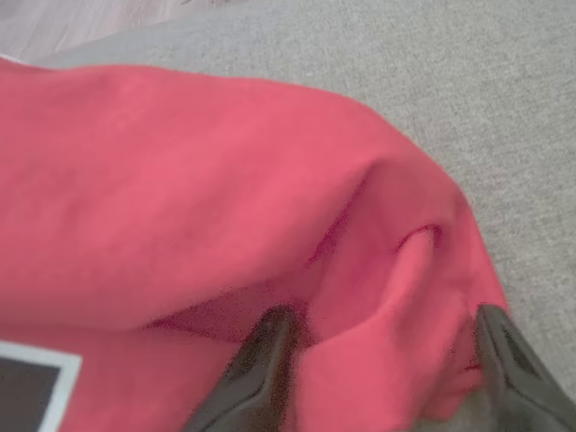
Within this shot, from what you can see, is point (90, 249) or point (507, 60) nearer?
point (90, 249)

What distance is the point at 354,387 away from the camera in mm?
82

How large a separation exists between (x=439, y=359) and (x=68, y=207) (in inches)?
3.04

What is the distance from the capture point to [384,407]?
7.8 cm

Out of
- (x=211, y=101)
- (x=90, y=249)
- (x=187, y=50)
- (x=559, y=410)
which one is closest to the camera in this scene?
(x=559, y=410)

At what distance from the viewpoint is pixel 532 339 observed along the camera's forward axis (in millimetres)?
96

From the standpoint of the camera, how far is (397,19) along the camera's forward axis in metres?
0.210

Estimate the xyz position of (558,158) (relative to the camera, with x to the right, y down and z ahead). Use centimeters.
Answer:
(8.0, -1.8, 12.7)

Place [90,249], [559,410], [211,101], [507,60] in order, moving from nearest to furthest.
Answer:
[559,410], [90,249], [211,101], [507,60]

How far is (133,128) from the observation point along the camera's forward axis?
10.9cm

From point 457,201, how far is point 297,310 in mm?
47

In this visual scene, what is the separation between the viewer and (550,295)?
0.334ft

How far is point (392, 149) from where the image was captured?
0.095m

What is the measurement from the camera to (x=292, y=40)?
0.737 feet

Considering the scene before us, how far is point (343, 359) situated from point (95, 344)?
0.150ft

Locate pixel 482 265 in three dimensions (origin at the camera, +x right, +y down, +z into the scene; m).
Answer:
(0.047, 0.011, 0.104)

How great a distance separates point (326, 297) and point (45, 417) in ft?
0.184

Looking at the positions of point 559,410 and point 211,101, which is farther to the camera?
point 211,101

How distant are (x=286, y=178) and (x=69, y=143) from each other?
1.85 inches

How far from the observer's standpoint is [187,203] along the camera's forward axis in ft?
0.303

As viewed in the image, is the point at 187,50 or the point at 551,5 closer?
the point at 551,5

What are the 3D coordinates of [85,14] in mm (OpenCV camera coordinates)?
(-482, -486, 1294)
